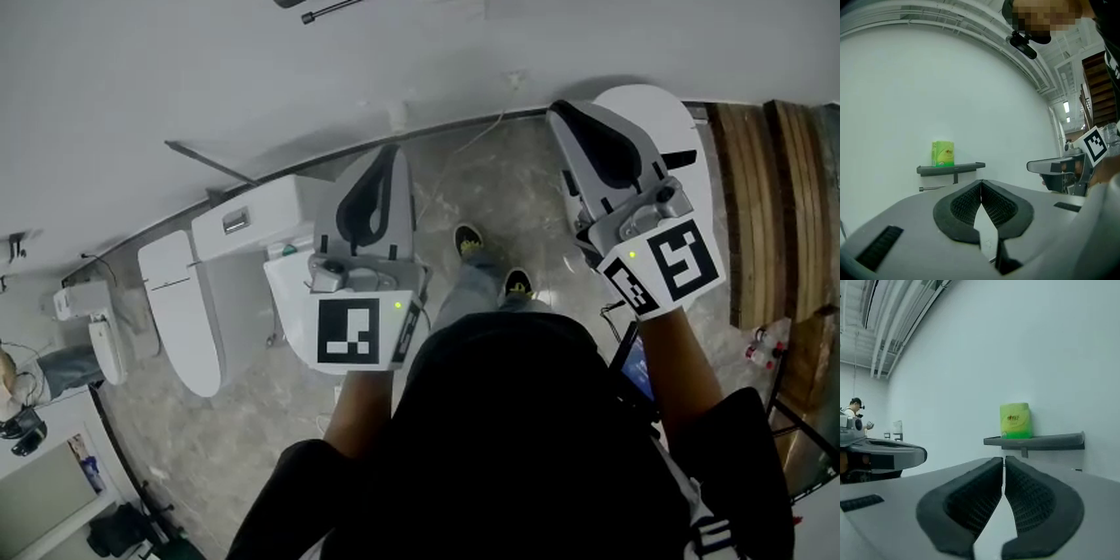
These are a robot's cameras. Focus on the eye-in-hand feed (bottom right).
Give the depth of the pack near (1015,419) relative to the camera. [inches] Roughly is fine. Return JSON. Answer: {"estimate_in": 14}
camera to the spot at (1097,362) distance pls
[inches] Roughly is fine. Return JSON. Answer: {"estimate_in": 10}
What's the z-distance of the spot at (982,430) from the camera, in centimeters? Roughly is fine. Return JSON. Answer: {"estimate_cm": 59}
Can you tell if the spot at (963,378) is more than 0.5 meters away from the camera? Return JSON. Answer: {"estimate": true}
